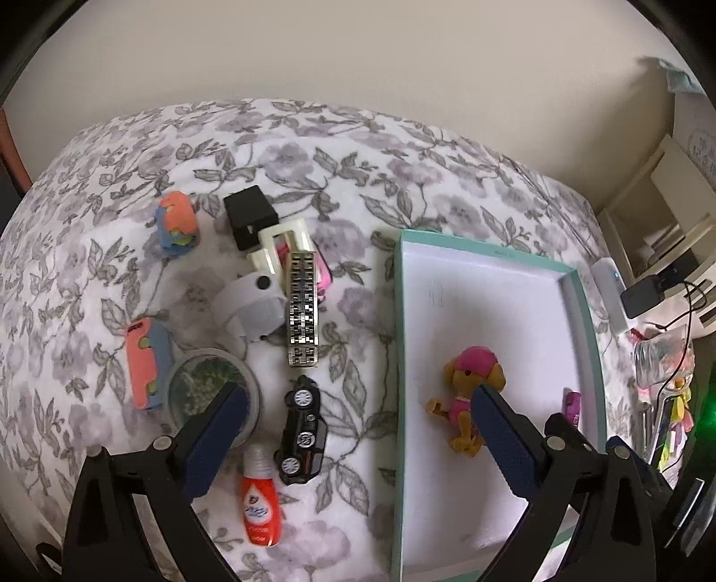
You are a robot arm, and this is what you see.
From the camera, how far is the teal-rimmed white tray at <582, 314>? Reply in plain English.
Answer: The teal-rimmed white tray at <582, 314> sits about 23.6 centimetres away.
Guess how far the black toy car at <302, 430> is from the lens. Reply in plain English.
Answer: Depth: 15.2 centimetres.
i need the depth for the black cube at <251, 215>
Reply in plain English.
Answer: Its depth is about 21.2 centimetres.
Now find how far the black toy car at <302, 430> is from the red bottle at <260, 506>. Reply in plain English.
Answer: 6.4 centimetres or so.
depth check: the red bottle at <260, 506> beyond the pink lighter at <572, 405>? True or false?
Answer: false
